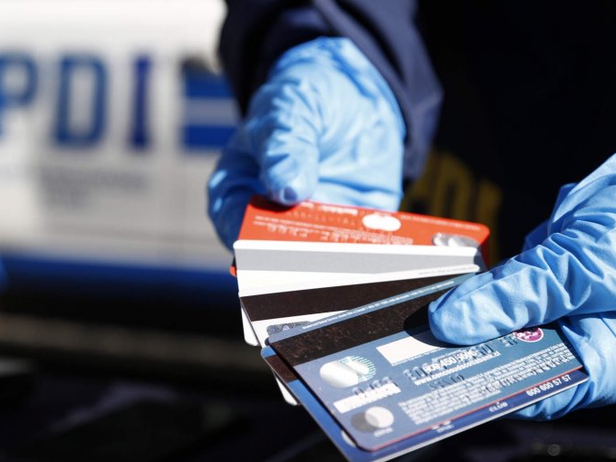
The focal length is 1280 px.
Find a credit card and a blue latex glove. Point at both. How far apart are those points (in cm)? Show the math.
Credit card: pixel (353, 225), depth ≈ 43.5 cm
Blue latex glove: pixel (313, 138), depth ≈ 47.3 cm
Difference in the image plane ≈ 3.4 cm
Depth difference = 47.3 − 43.5 = 3.8 cm
Straight-line distance = √(difference in the image plane² + depth difference²) = √(3.4² + 3.8²) = 5.1 cm
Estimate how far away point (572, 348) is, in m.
0.387
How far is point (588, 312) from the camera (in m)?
0.393
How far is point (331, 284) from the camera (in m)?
0.405
